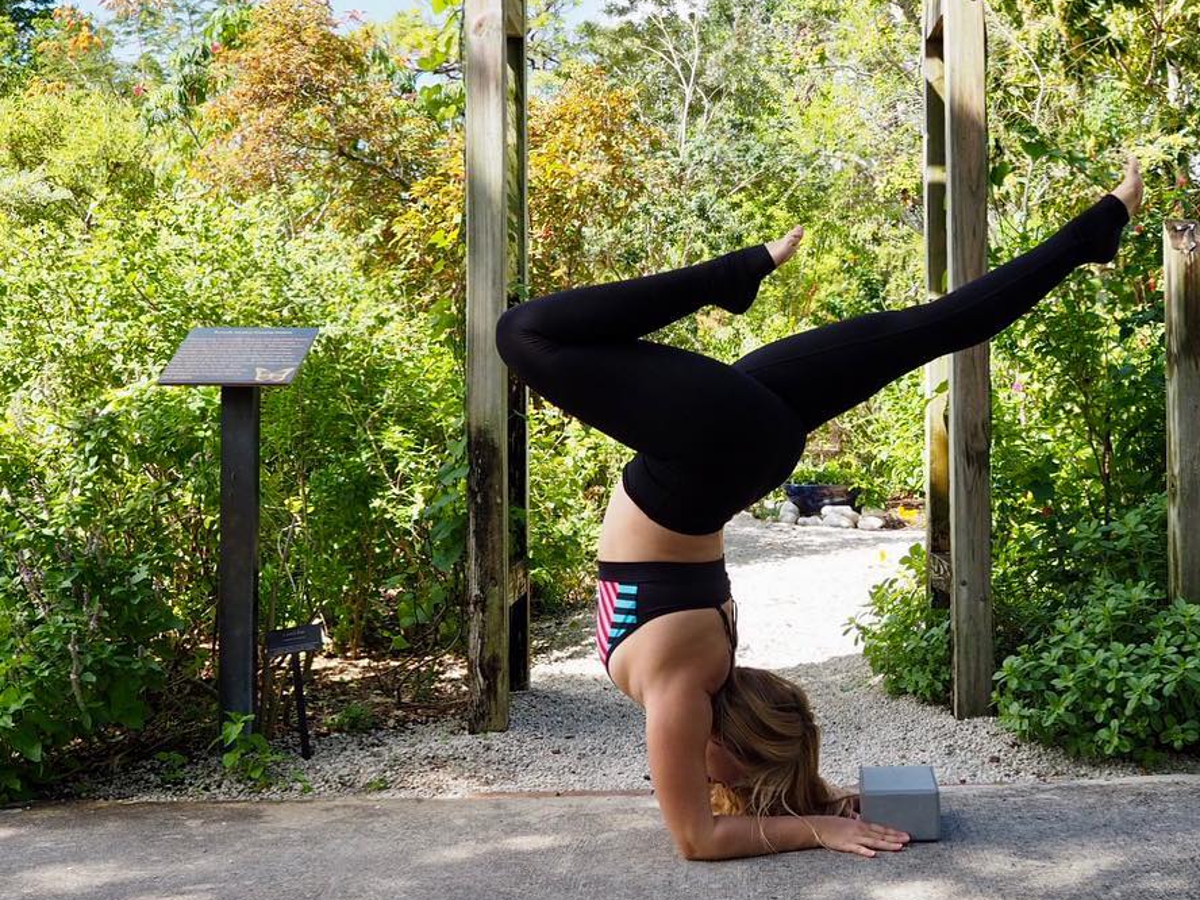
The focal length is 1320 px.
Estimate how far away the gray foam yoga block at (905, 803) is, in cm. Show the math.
Edge pixels: (859, 803), (941, 803)
True size ≈ 17.7 cm
Apparent size = 941 - 859 = 82 px
Depth = focal length · true size / apparent size = 1320 · 17.7 / 82 = 284.9 cm
